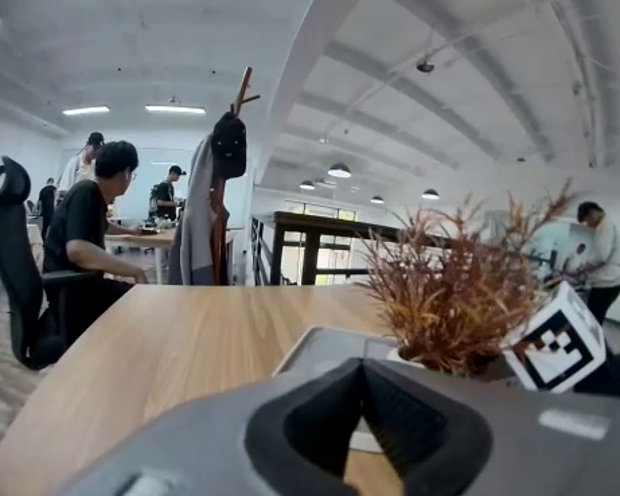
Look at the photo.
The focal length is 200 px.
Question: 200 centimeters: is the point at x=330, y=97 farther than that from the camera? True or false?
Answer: True

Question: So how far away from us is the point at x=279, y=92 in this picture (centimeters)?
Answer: Roughly 165 centimeters from the viewpoint.

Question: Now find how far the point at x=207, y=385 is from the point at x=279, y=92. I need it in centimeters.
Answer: Somewhere around 214 centimeters.

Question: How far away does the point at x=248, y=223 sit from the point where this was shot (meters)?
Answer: 5.34 meters from the camera.

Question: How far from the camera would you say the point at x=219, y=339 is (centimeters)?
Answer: Its depth is about 36 centimeters.

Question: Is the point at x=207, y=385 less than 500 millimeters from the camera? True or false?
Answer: True

